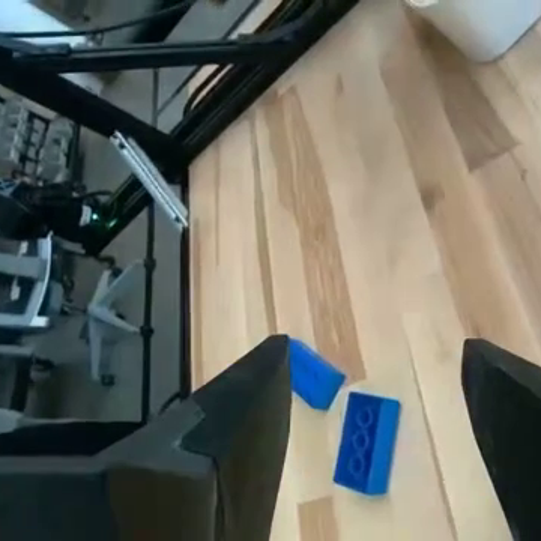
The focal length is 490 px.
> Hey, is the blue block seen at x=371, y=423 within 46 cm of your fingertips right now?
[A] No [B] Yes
B
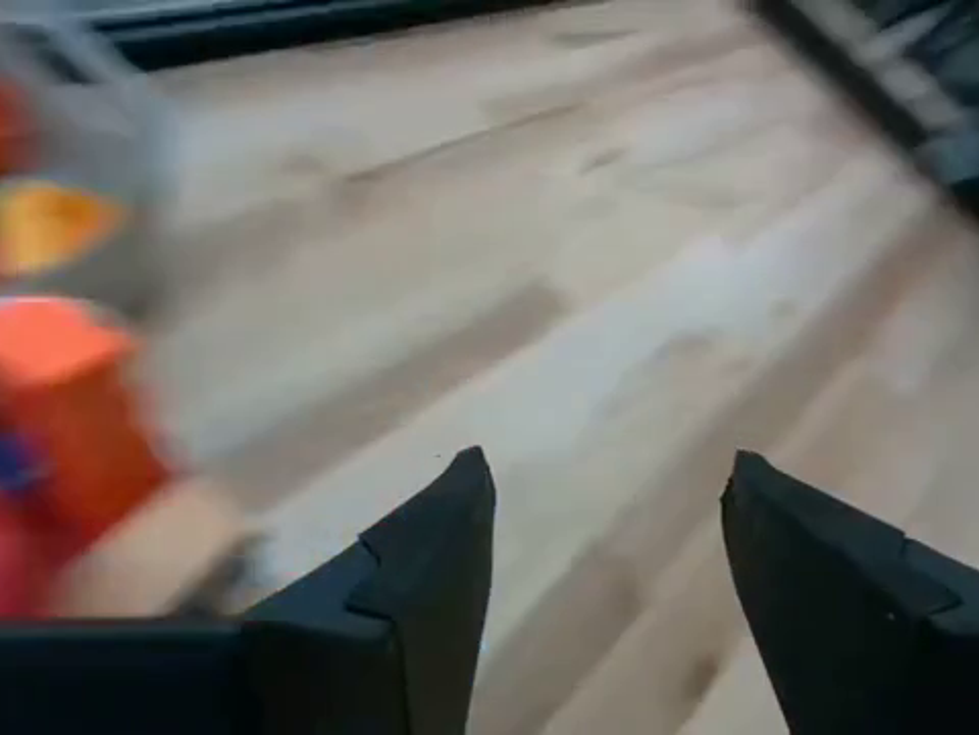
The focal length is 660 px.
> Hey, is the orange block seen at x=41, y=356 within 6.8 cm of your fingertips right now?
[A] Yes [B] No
B
